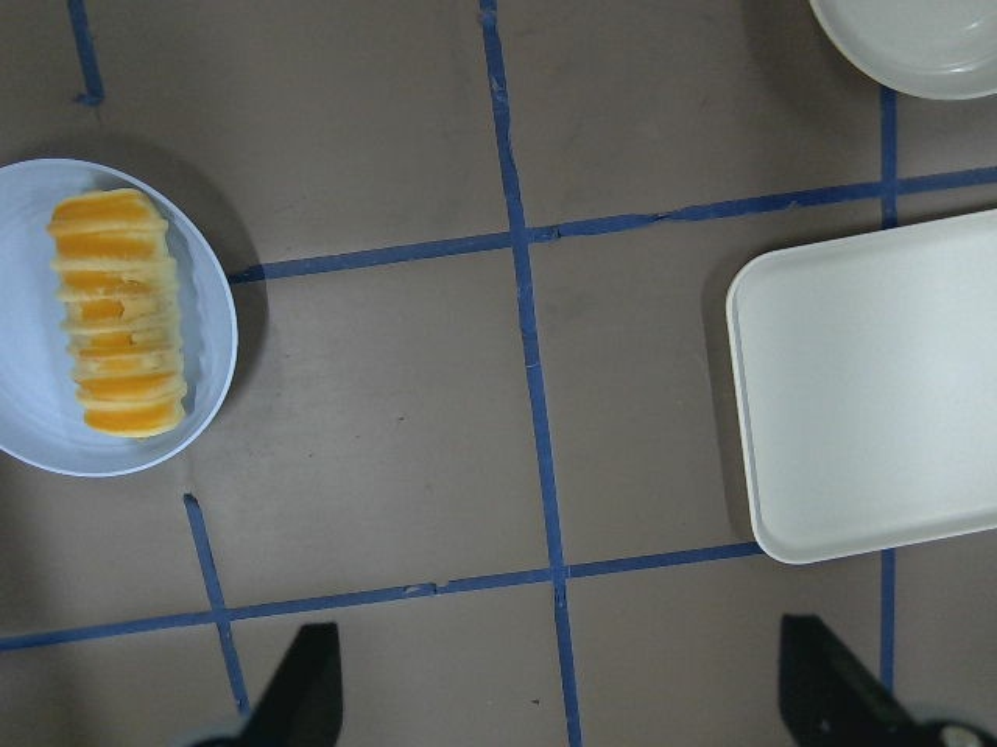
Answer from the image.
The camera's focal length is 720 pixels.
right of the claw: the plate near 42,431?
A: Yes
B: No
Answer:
B
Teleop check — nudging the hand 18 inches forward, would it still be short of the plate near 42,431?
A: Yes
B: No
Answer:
B
